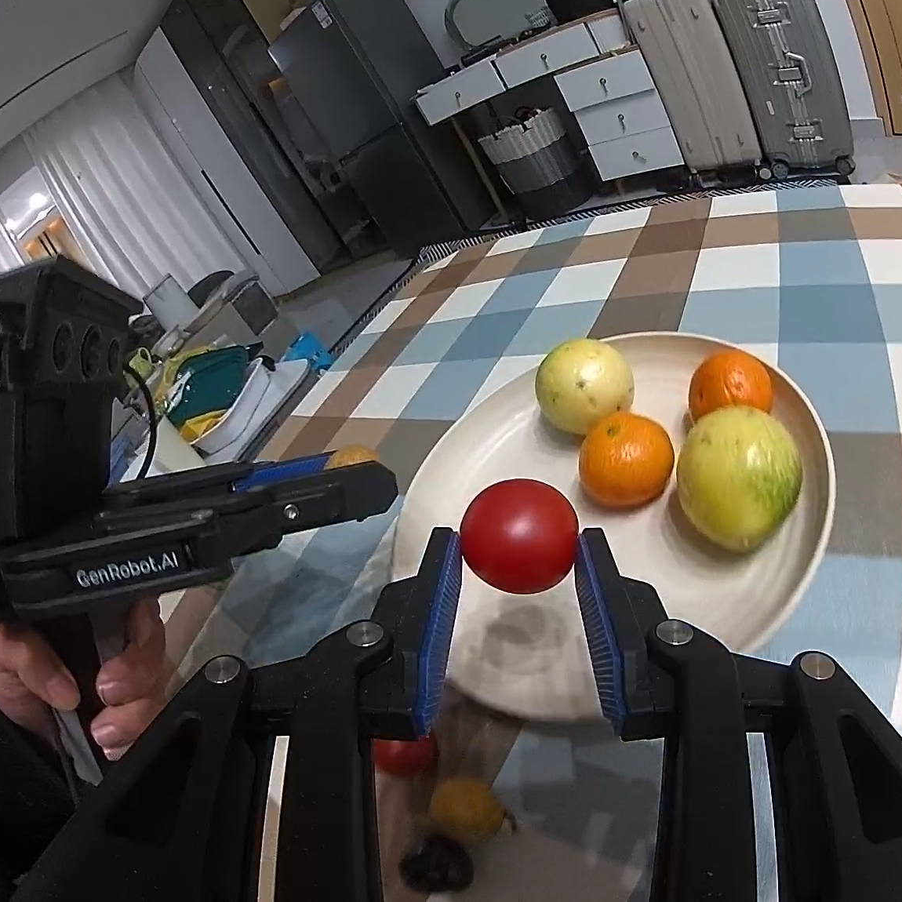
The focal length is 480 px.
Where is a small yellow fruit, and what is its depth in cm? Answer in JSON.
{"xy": [468, 809], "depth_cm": 13.7}
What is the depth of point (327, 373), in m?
0.56
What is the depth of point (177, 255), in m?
3.03
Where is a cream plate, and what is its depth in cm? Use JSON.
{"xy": [753, 612], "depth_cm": 16.2}
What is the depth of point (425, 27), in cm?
199.3
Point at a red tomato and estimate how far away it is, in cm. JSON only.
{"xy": [519, 536], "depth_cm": 12.5}
